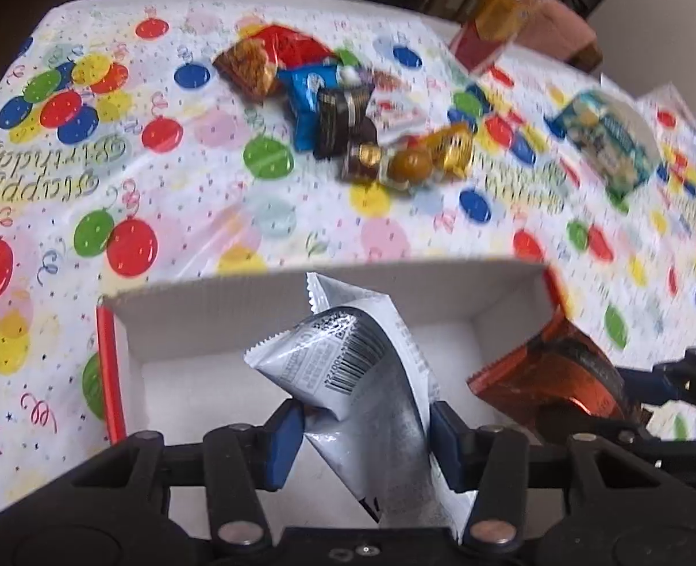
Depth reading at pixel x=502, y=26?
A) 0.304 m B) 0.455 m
B
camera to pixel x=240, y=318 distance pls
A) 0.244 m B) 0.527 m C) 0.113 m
A
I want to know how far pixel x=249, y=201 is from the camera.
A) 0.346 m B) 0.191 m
A
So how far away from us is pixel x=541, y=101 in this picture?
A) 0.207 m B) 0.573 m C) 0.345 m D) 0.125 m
B
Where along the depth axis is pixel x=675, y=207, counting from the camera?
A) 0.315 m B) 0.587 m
B
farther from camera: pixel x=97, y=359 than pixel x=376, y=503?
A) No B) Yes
B
